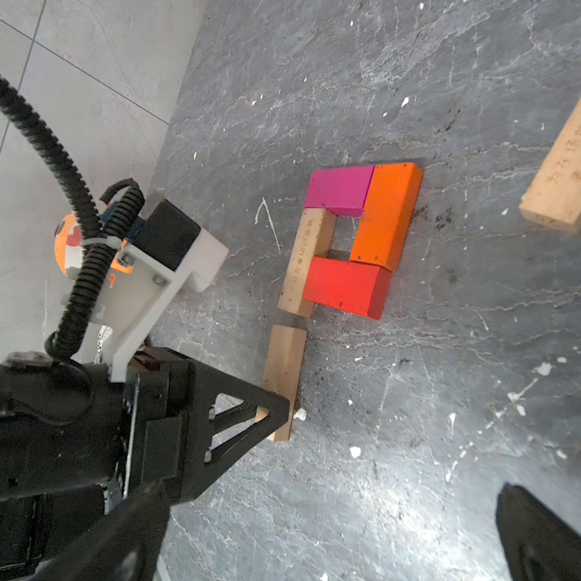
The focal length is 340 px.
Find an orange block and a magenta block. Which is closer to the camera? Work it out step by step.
Orange block: pixel (393, 189), depth ≈ 20.9 cm
Magenta block: pixel (339, 186), depth ≈ 24.0 cm
Comparison: 20.9 < 24.0
Closer to the camera: orange block
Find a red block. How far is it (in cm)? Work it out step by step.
Pixel: (349, 286)
Endpoints: (340, 309), (353, 262)
Size in the image = √((353 − 340)² + (309 − 262)²) = 49 px
Actual size ≈ 3.0 cm
Depth = focal length × actual size ÷ size in the image = 340 × 3.0 ÷ 49 = 20.8 cm
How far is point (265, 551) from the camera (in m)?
0.24
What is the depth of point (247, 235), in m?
0.34
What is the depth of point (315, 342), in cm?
24.8
